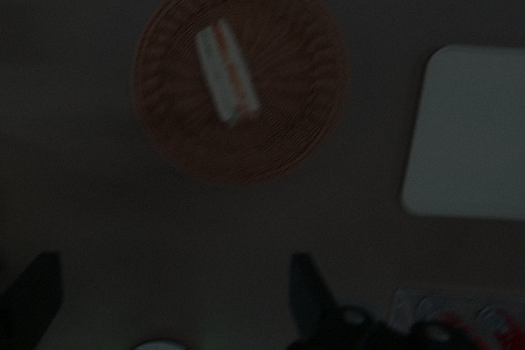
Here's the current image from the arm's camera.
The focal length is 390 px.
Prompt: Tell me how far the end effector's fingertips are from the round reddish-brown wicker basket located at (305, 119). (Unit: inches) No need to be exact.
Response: I estimate 17 inches.

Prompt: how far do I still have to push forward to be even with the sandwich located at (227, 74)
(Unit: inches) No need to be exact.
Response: 13 inches or so.

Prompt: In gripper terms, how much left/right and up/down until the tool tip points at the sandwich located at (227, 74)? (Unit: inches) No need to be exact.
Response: Just 2 inches right and 3 inches up.

